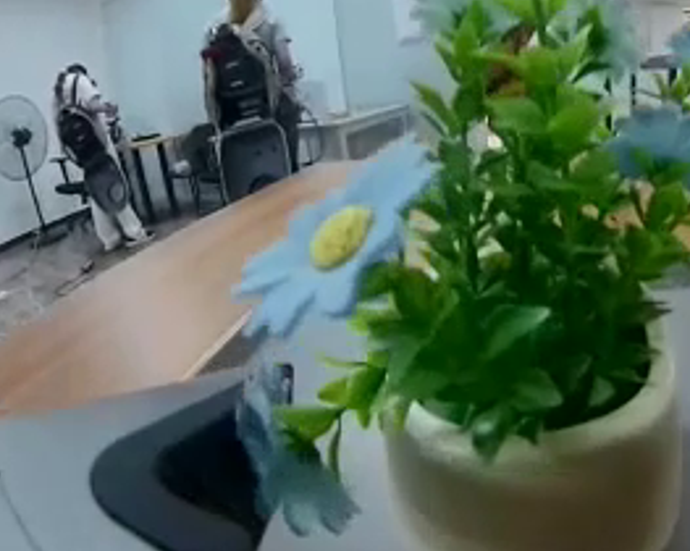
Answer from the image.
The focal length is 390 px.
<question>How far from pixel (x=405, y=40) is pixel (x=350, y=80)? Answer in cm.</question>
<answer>~57.2 centimetres</answer>
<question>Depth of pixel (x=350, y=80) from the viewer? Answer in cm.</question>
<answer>~304.5 centimetres</answer>
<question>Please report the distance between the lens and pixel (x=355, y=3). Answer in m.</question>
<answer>~2.724 metres</answer>
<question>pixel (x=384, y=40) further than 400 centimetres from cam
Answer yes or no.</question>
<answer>no</answer>
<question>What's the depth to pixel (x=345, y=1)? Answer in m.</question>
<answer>~2.758 metres</answer>
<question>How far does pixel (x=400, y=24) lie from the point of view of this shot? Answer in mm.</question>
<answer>~2632 millimetres</answer>
